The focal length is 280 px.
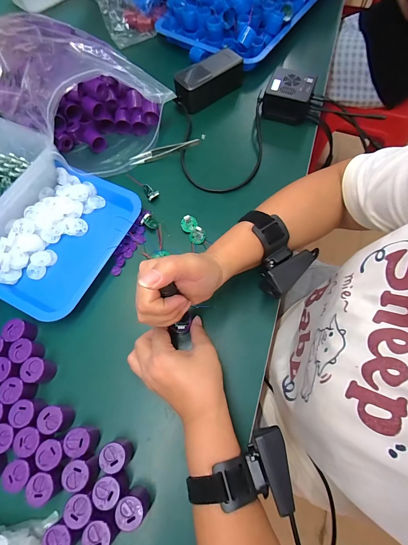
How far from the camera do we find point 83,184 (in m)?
0.44

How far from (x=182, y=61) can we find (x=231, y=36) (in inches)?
4.41

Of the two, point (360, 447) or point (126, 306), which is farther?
point (126, 306)

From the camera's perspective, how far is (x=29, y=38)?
42.6 centimetres

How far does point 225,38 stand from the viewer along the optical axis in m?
0.57

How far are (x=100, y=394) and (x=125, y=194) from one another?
291 millimetres

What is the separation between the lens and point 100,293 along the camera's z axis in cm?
40.9

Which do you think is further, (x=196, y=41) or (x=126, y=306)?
(x=196, y=41)

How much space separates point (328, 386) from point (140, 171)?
0.42 metres

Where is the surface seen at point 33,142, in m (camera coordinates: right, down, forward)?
(-0.289, -0.220, 0.471)

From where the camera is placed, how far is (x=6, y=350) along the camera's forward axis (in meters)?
0.34

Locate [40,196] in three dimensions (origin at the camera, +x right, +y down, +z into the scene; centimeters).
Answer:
(-25.8, -12.0, 43.8)

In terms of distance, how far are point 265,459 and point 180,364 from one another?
12.4 centimetres

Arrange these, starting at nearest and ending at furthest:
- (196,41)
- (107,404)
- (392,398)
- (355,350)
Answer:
(392,398) → (355,350) → (107,404) → (196,41)

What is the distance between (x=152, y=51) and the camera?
0.63 m

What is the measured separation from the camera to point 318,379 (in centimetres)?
27.5

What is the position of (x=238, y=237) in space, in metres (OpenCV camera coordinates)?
(0.038, -0.039, 0.308)

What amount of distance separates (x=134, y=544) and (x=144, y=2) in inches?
37.37

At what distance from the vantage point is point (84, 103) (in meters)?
0.49

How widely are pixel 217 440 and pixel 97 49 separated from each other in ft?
1.83

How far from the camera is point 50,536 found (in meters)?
0.27

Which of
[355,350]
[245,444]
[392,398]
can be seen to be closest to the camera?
[392,398]

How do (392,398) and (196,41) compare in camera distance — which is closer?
(392,398)
